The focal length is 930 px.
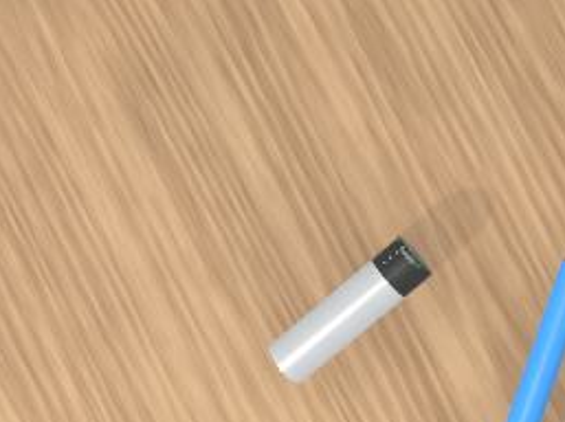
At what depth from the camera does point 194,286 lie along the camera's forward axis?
36.7cm

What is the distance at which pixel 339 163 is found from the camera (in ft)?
1.163

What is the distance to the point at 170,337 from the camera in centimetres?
37.0

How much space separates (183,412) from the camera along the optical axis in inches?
14.62

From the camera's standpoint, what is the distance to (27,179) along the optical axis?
0.376m
